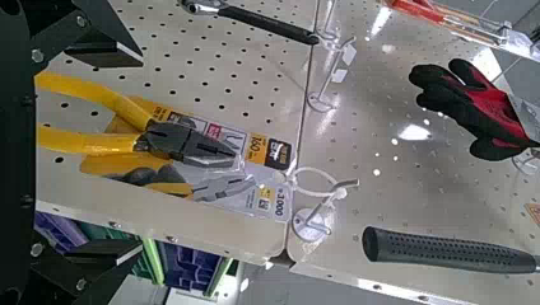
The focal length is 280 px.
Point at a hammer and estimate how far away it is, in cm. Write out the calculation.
Position in the image: (446, 248)
Endpoints: (449, 267), (452, 239)
Span in pixels = sqrt((452 - 449)**2 + (267 - 239)**2) = 28 px
Actual span ~ 2.1 cm
Distance from the camera = focal length * actual span / span in pixels = 280 * 2.1 / 28 = 21.0 cm
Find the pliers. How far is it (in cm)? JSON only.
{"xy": [178, 141], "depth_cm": 18.1}
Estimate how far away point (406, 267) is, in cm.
26.9
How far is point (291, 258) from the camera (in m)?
0.246
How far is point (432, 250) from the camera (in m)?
0.195
